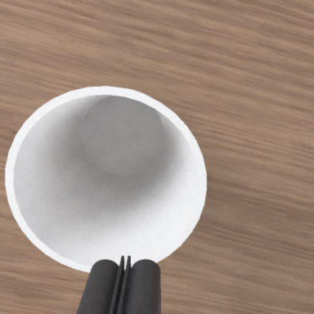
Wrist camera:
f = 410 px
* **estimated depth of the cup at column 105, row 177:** 10 inches
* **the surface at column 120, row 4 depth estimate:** 9 inches
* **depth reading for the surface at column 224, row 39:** 9 inches
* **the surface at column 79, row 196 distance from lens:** 8 inches
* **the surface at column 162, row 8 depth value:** 9 inches
